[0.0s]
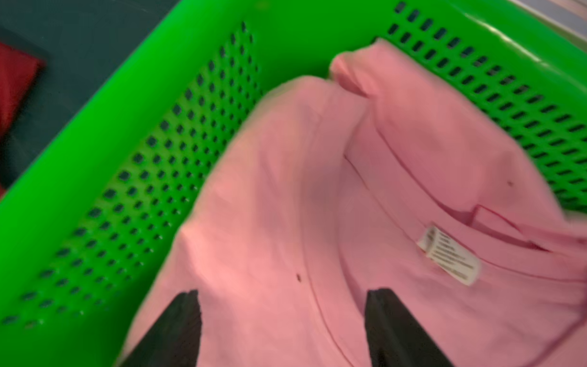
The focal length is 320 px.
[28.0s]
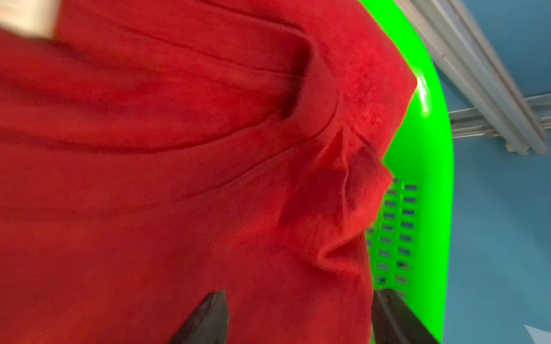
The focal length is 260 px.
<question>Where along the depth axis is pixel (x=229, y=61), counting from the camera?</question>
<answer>0.126 m</answer>
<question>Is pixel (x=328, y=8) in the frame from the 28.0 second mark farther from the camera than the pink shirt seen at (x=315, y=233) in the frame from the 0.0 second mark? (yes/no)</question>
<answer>No</answer>
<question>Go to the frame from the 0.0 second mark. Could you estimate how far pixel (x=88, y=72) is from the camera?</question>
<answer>0.200 m</answer>
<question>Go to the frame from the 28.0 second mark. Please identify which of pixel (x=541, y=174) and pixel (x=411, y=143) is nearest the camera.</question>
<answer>Pixel (x=411, y=143)</answer>
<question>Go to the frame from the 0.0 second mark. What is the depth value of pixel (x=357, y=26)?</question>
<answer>0.166 m</answer>
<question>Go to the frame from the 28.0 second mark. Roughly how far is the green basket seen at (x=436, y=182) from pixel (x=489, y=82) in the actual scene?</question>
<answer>0.190 m</answer>
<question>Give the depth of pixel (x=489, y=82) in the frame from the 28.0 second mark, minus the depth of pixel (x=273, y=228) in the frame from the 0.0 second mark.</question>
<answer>0.087 m</answer>
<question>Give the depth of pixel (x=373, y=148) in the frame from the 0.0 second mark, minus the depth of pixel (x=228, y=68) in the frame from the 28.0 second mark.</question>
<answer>0.074 m</answer>
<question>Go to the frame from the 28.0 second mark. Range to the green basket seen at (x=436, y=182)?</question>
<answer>0.160 m</answer>
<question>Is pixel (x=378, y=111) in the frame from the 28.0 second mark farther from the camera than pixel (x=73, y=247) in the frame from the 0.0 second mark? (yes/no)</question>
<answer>Yes</answer>
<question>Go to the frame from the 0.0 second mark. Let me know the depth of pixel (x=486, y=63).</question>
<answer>0.159 m</answer>
